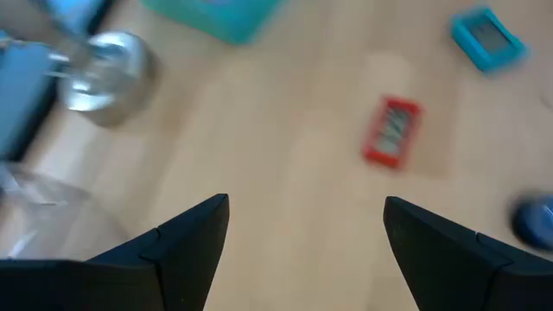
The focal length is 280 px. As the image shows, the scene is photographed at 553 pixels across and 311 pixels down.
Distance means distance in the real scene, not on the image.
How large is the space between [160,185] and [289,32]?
0.24 m

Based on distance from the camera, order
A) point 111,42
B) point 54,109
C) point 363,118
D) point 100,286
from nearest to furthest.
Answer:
point 100,286
point 363,118
point 111,42
point 54,109

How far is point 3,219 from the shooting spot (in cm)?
36.1

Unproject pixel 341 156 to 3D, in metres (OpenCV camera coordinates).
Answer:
(0.060, -0.001, 0.269)

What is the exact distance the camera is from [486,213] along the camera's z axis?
22.0 cm

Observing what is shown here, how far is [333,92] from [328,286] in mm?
190

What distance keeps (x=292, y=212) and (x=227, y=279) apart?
8.5cm

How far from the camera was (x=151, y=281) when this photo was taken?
0.06 metres

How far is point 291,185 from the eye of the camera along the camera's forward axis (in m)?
0.27

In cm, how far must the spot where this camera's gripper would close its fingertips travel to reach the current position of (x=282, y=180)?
16.7

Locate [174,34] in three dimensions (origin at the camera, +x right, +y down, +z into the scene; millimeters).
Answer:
(-152, -181, 405)

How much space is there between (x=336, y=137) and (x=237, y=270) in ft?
0.52

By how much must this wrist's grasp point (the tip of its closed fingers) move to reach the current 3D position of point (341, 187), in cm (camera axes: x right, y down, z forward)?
(4.8, 0.7, 14.9)

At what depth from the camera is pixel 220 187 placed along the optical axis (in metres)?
0.29

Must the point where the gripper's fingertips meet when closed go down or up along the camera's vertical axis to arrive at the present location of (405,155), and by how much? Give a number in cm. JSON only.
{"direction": "up", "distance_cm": 2.2}

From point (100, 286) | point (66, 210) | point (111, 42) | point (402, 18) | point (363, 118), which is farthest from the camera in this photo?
point (111, 42)

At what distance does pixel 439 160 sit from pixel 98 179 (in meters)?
0.38

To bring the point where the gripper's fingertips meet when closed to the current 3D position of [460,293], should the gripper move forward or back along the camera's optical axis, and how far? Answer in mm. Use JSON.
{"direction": "back", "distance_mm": 43}

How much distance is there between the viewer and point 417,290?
0.276 feet

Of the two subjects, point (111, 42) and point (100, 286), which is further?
point (111, 42)

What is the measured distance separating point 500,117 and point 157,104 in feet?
1.23

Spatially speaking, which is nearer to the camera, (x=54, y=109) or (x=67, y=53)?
(x=67, y=53)

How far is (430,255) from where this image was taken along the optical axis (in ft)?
0.25

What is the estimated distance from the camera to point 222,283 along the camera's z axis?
0.838 feet

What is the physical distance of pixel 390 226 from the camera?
100 millimetres

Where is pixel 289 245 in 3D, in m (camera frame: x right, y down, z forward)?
(0.010, 0.079, 0.252)
